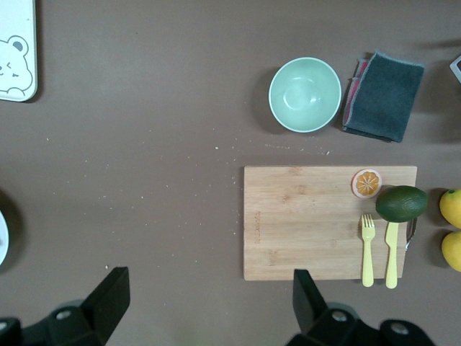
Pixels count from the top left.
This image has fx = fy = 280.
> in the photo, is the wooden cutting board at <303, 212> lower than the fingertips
no
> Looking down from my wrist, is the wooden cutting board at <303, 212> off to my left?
no
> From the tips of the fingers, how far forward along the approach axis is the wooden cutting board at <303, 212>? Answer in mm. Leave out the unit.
372
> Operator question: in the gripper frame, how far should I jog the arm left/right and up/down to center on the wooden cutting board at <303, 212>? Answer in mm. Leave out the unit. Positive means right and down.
(153, 58)
